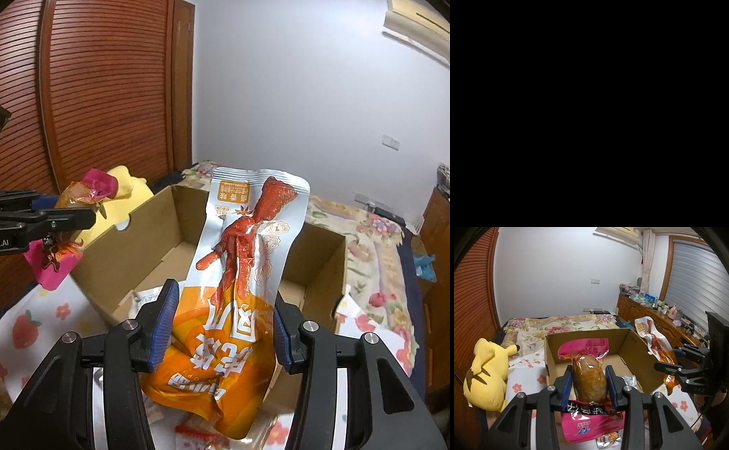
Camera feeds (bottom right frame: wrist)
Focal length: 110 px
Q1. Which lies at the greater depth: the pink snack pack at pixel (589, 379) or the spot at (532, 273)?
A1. spot at (532, 273)

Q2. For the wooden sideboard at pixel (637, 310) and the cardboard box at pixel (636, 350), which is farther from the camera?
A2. wooden sideboard

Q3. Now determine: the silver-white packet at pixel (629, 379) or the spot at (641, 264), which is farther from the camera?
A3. spot at (641, 264)

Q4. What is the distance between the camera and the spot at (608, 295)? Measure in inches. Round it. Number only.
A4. 82

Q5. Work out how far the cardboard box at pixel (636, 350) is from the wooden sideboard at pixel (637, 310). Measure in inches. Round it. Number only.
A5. 63

